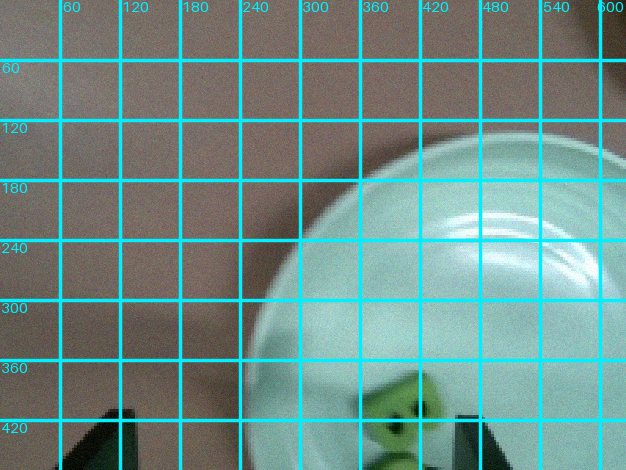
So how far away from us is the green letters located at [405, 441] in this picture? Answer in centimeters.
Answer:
21.5 cm
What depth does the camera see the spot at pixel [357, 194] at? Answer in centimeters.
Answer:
18.8 cm
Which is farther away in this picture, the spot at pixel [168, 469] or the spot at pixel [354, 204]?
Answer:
the spot at pixel [168, 469]
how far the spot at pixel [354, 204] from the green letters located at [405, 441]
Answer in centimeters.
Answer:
9.9 cm
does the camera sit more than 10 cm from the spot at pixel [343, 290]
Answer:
yes
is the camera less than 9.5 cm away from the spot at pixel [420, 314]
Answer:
no
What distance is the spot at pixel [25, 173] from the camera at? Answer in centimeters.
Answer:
20.7 cm
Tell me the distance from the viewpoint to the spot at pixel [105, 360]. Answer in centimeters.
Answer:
21.6 cm
